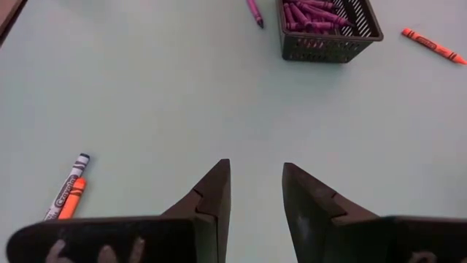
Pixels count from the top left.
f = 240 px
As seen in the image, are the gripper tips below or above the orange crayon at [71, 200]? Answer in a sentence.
The gripper tips appear above the orange crayon at [71, 200] in the image.
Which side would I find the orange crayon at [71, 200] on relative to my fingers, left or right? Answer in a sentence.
Relative to my fingers, the orange crayon at [71, 200] is on my left.
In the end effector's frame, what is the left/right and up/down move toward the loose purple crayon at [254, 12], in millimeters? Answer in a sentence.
To line the gripper up with the loose purple crayon at [254, 12] in its own frame, it should move 13 mm to the right and 99 mm up.
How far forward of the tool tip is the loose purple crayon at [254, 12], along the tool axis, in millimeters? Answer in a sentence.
The along-axis distance from the fingertips to the loose purple crayon at [254, 12] works out to 274 mm.
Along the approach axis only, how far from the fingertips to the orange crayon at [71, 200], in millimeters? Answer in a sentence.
For the fingertips to be even with the orange crayon at [71, 200], the arm must advance 71 mm.
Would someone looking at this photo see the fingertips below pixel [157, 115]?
Yes.
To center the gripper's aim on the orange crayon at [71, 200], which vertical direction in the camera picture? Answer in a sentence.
To be aimed dead at the orange crayon at [71, 200], I should move in my camera view down.
